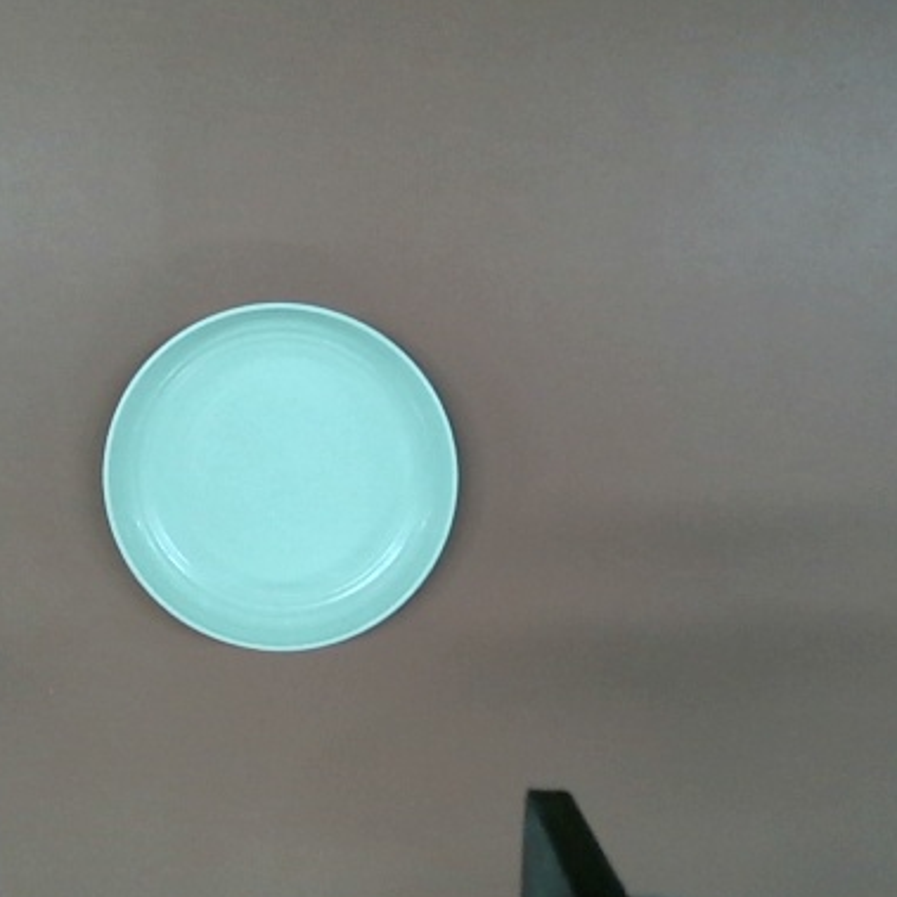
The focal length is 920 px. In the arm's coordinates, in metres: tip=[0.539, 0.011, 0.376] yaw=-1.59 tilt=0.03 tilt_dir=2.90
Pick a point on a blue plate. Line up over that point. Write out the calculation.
Blue plate: pixel (280, 450)
Going straight down, the gripper lands at: (304, 487)
Offset right in the picture ≈ -0.013 m
Offset up in the picture ≈ 0.022 m
Picture right, in the arm's axes = (cos(yaw), sin(yaw)) = (cos(-1.59), sin(-1.59)) = (-0.019, -1.000)
Picture up, in the arm's axes = (-sin(yaw), cos(yaw)) = (1.000, -0.019)
Move = offset right × picture right + offset up × picture up = -0.013 × (-0.019, -1.000) + 0.022 × (1.000, -0.019) = (0.022, 0.013) m
Target = tip + move = (0.539, 0.011) + (0.022, 0.013) = (0.561, 0.024) m
Distance to move = √(0.022² + 0.013²) = 0.026 m
Lined up to begin with (within 0.02 m)? 0.026 ≥ 0.02, so no
